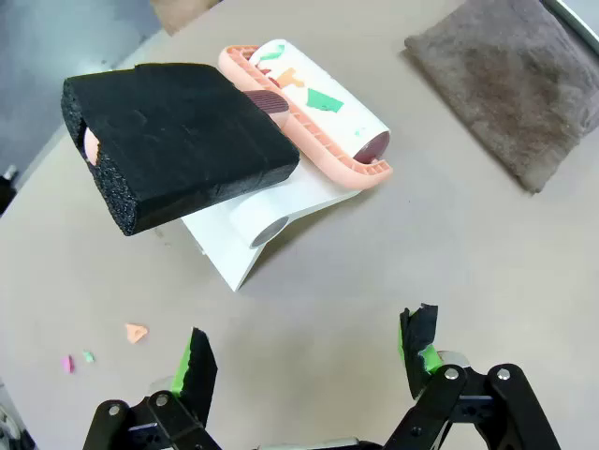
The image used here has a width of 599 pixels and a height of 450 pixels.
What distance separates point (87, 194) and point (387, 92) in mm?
281

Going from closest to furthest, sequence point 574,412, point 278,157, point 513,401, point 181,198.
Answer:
point 513,401 → point 181,198 → point 278,157 → point 574,412

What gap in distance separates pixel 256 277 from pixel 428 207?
0.446 ft

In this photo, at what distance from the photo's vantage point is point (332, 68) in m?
0.257

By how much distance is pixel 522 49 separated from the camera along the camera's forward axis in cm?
21.2

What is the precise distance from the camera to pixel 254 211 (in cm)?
15.3

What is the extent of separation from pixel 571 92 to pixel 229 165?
29.0 cm

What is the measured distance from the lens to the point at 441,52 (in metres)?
0.230

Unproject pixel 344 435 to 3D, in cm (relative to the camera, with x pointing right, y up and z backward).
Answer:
(2.9, -14.5, -22.4)

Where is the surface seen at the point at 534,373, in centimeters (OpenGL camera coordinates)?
(18.3, -10.5, -21.3)

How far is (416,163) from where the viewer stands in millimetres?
241

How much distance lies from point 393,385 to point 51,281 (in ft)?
1.056

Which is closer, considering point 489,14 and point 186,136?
point 186,136

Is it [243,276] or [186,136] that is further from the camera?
[243,276]

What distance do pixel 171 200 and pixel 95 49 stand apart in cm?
183.7

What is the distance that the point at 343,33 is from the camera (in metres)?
0.260

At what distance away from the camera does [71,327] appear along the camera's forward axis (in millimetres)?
256

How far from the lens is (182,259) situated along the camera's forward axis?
9.89 inches

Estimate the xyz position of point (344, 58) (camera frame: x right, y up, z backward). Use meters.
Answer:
(0.033, 0.155, -0.257)

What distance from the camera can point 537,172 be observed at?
0.707 ft

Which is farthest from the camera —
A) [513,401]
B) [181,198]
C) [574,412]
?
[574,412]

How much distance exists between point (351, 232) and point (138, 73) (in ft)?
0.562

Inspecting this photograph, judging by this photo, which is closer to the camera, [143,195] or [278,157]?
[143,195]
